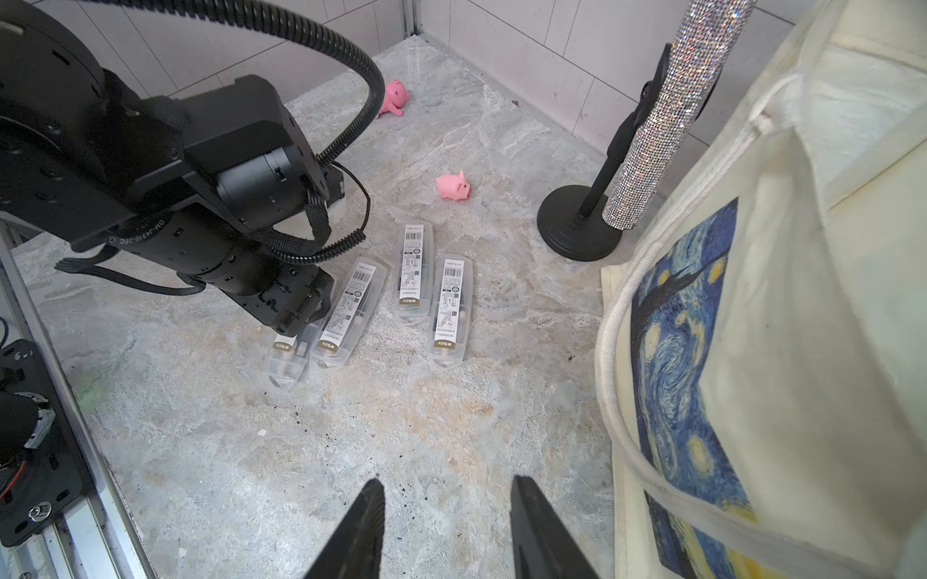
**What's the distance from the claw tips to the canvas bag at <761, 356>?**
152 mm

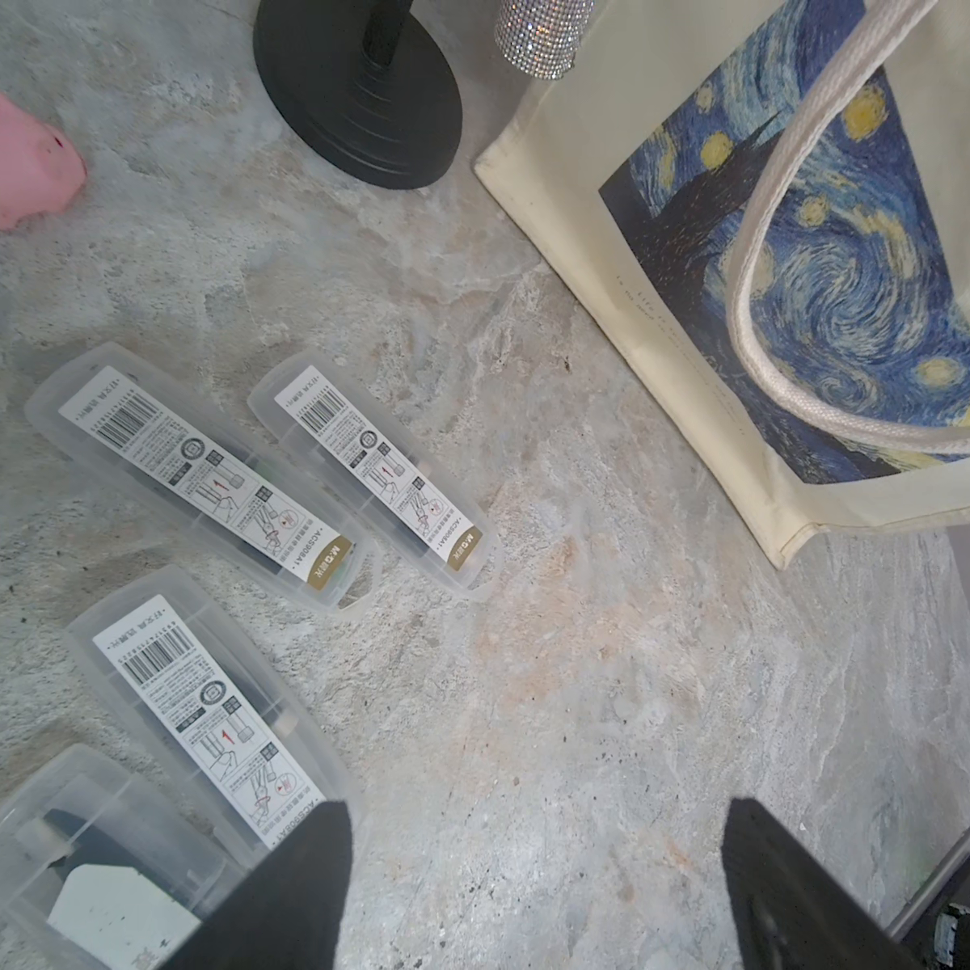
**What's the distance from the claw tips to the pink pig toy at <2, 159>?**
274 mm

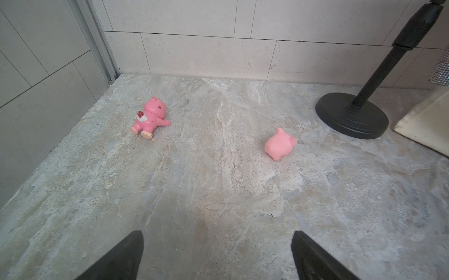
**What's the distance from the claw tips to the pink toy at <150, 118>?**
200 mm

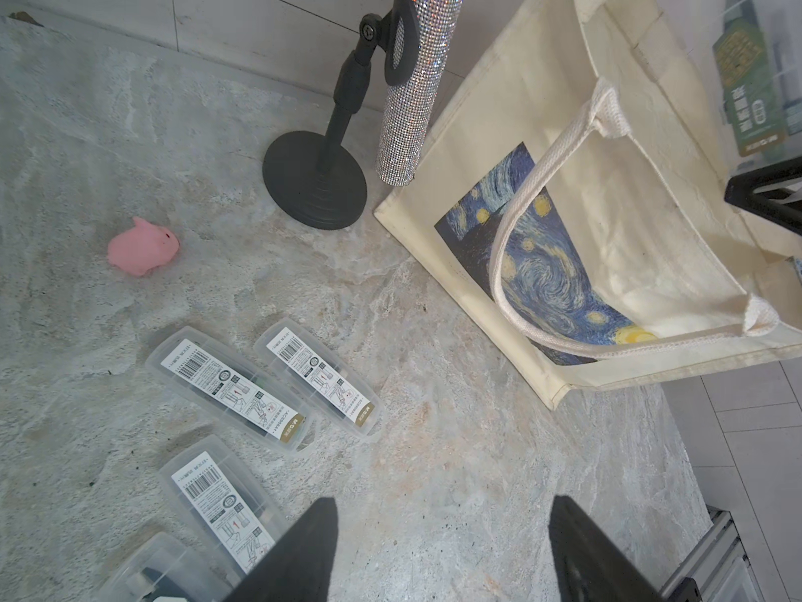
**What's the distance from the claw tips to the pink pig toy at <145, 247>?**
308 mm

